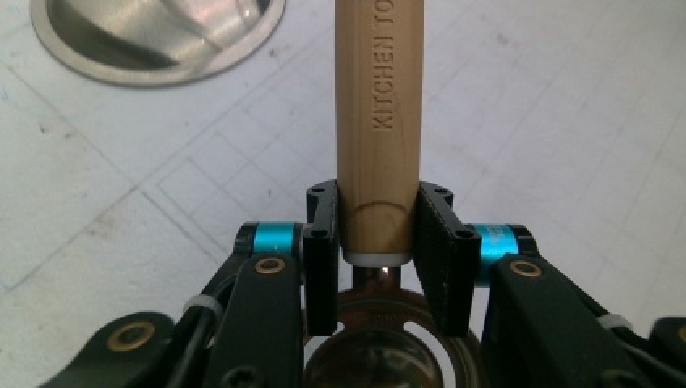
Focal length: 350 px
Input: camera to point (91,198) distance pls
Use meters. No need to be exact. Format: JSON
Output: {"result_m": 0.16}
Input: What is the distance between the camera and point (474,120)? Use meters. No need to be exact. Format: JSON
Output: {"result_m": 0.20}
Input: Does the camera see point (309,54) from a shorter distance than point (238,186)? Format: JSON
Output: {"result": false}
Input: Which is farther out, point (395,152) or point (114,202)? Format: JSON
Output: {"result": "point (114,202)"}
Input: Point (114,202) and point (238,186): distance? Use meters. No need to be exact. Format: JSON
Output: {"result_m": 0.06}
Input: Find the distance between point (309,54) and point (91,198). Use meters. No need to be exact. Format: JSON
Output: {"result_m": 0.14}
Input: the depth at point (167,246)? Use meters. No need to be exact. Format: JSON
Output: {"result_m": 0.16}
